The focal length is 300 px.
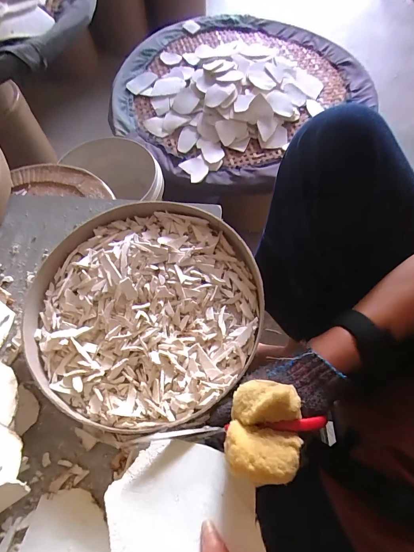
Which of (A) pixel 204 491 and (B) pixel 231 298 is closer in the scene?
(A) pixel 204 491

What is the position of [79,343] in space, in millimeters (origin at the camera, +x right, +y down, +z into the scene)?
(-163, 87, 379)

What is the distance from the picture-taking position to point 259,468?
227 mm

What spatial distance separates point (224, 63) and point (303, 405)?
94.3cm

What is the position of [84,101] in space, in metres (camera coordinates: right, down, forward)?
(-0.565, -0.806, 1.369)

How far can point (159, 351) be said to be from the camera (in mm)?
371

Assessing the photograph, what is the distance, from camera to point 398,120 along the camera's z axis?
3.873 feet

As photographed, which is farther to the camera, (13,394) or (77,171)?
(77,171)

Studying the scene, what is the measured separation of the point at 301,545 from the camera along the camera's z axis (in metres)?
0.40

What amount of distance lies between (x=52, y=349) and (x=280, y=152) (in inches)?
29.42

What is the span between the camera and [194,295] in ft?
1.31

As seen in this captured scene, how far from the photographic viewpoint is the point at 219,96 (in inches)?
32.51

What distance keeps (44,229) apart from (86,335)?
0.682ft

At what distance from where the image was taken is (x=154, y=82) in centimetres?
96.5

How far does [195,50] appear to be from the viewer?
1.01 m

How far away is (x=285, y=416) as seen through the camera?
0.25 m

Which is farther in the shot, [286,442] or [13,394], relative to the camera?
[13,394]

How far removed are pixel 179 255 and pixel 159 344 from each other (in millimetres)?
124

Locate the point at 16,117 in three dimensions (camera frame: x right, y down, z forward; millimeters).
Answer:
(-647, -538, 1008)

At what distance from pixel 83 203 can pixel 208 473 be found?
1.422ft

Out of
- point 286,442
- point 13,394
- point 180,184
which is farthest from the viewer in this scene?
point 180,184

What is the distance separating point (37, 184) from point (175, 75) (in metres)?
0.67

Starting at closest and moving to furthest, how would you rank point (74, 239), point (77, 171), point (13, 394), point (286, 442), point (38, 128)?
point (286, 442), point (13, 394), point (74, 239), point (77, 171), point (38, 128)
